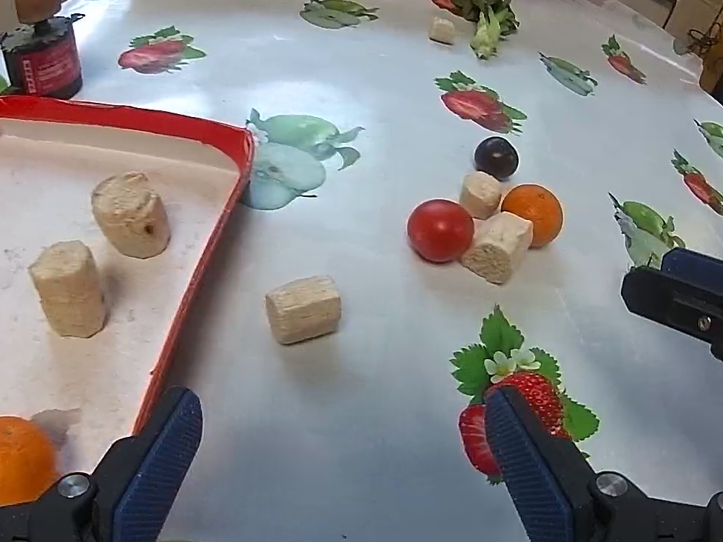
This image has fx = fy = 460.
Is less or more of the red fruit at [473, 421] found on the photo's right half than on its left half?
more
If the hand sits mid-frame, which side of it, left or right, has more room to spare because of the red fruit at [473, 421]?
left
